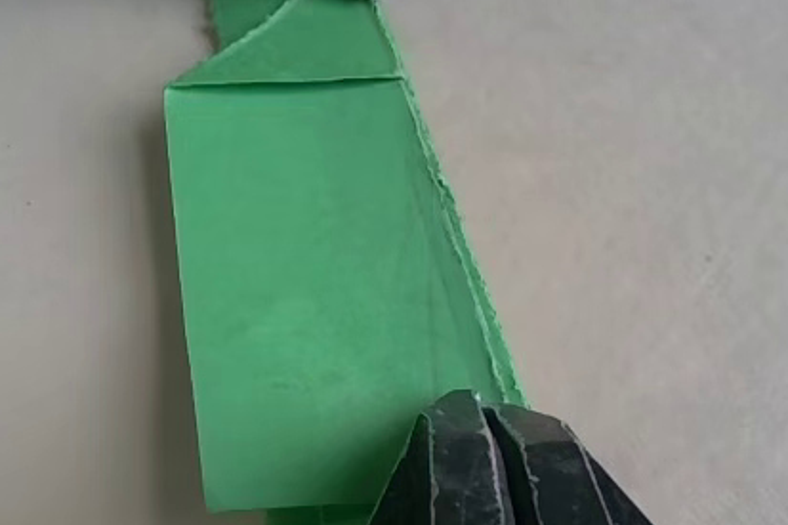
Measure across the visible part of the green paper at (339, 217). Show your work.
True span: about 4.5 cm
Opposite edges: (179, 236), (454, 205)
Span in the image = sqrt((454 - 179)^2 + (236 - 205)^2) = 277 px
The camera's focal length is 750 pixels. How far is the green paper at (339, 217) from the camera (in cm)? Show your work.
Distance = focal length * true span / span in the image = 750 * 4.5 / 277 = 12.2 cm
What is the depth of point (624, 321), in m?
0.111
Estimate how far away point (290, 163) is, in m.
0.128
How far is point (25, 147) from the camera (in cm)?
13.0
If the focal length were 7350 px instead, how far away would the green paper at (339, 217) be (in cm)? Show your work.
Distance = focal length * true span / span in the image = 7350 * 4.5 / 277 = 119.4 cm
